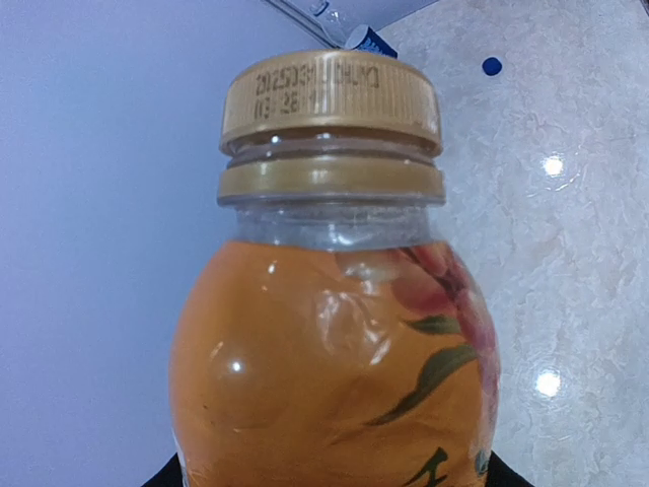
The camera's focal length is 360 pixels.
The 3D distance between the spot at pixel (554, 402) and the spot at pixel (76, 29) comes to 91.6cm.
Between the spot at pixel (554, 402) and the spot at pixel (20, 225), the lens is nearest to the spot at pixel (554, 402).
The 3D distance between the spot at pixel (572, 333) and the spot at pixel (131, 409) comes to 66.7cm.
